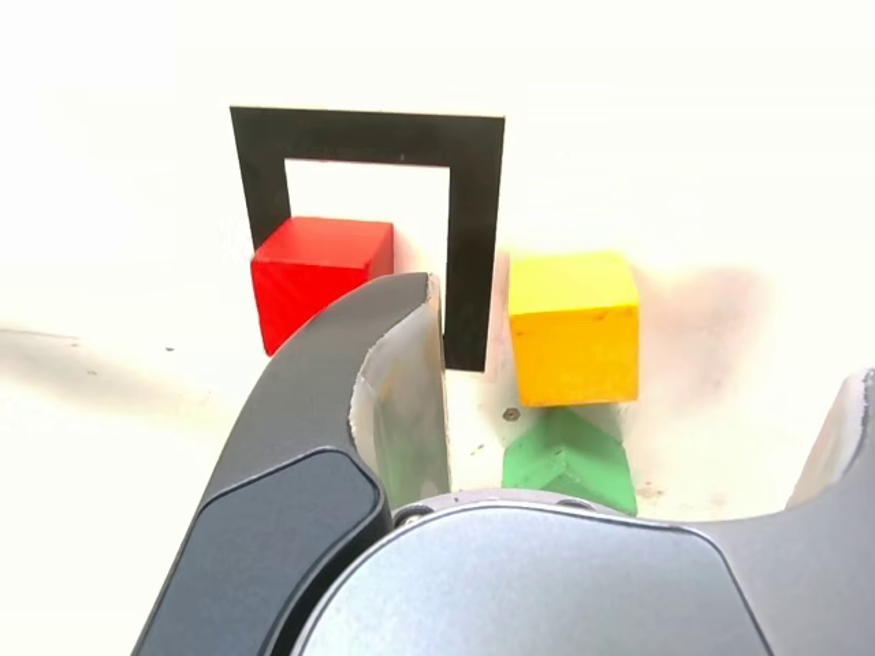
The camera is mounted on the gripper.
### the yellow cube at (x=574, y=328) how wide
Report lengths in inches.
Around 1.6 inches across.

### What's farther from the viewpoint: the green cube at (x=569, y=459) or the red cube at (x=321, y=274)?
The farther one is the green cube.

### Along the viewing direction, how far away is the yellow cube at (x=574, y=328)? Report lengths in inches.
The yellow cube at (x=574, y=328) sits about 6.8 inches away.

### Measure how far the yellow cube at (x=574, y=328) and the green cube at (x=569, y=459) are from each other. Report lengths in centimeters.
6.5 centimeters

